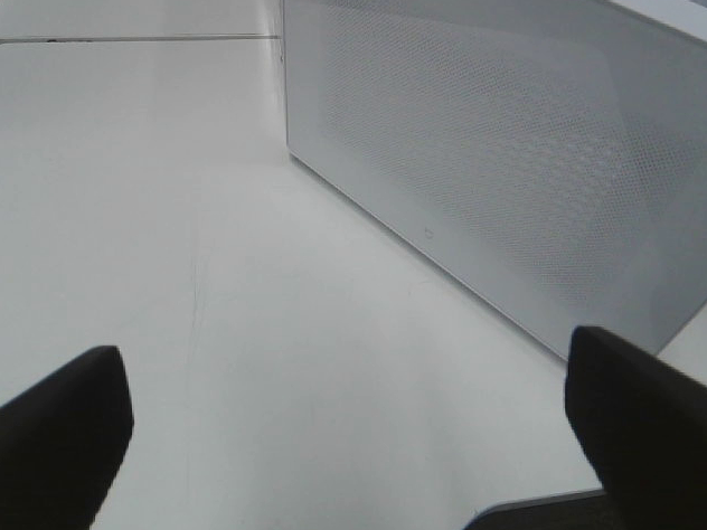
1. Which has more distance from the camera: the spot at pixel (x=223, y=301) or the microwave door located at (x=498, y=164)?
spot at pixel (x=223, y=301)
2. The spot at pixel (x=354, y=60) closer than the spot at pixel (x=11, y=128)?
Yes.
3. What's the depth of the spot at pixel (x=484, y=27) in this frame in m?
0.308
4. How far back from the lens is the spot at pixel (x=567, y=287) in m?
0.368
